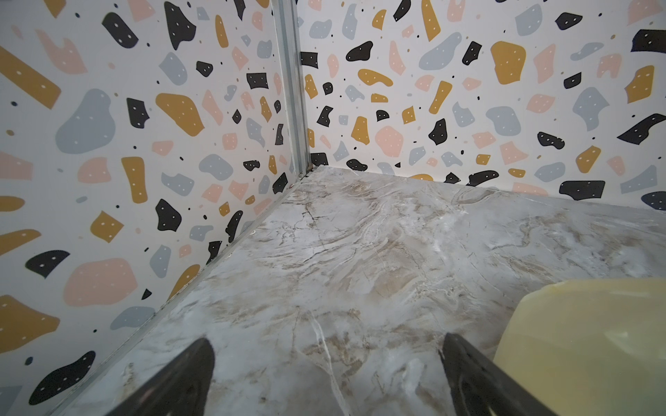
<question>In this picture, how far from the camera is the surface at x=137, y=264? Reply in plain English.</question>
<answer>The surface at x=137, y=264 lies at roughly 279 millimetres from the camera.</answer>
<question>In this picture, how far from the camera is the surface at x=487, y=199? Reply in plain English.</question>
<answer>The surface at x=487, y=199 lies at roughly 391 millimetres from the camera.</answer>
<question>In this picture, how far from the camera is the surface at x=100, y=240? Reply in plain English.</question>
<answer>The surface at x=100, y=240 lies at roughly 243 millimetres from the camera.</answer>
